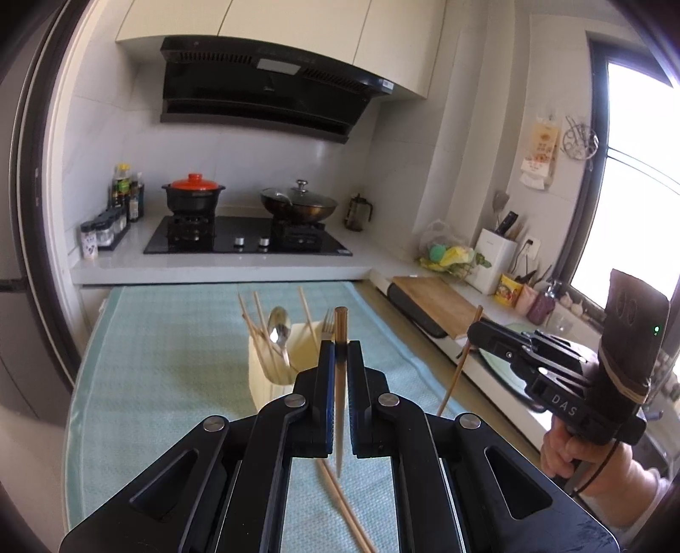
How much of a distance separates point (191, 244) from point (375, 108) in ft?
3.76

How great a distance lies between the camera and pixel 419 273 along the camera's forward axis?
0.99 m

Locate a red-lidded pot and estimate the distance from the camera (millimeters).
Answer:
(194,196), 765 millimeters

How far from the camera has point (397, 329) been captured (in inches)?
28.73

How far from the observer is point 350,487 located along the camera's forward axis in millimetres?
305

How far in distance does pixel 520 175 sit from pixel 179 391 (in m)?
1.33

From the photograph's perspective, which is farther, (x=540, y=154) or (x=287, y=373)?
(x=540, y=154)

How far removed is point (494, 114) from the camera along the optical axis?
796 millimetres

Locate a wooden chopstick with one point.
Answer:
(340, 383)

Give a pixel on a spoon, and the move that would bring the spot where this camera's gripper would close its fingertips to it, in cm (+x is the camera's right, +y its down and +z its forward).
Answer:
[279, 326], offset (-9.3, 3.6, 27.8)

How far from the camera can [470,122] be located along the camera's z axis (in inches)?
35.71

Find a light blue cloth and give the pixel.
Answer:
[170,362]

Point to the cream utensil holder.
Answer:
(272, 383)

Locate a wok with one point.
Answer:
(298, 204)

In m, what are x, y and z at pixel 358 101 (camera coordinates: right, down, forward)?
(0.092, -0.796, 0.963)

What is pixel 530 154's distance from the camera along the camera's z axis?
775 millimetres

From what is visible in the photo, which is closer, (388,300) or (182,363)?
(182,363)

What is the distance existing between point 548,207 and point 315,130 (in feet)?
3.54

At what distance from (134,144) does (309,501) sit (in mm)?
1355

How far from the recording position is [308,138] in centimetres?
115.3

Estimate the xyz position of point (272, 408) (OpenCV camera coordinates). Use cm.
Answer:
(-2.0, 3.9, 7.3)

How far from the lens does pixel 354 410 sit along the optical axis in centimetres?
7.5

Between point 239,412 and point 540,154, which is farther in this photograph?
point 540,154
